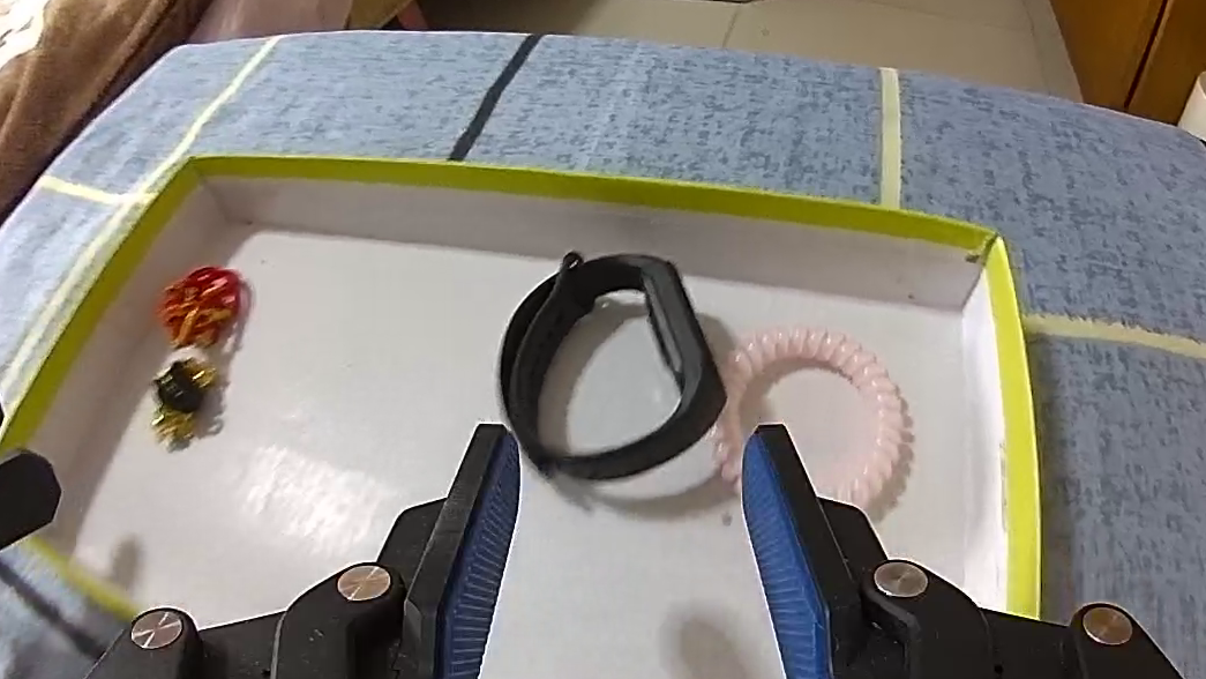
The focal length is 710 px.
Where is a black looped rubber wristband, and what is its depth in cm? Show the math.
Position in the image: (556, 303)
Endpoints: (502, 402), (700, 326)
Size in pixels = √((700 − 502)² + (402 − 326)²) = 212 px
True size ≈ 5.2 cm
Depth = focal length × true size ÷ size in pixels = 710 × 5.2 ÷ 212 = 17.4 cm
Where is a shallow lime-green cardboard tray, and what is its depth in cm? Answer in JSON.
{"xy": [973, 240], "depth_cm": 17.6}
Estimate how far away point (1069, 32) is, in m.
1.084
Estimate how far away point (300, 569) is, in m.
0.160
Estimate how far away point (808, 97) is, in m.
0.260
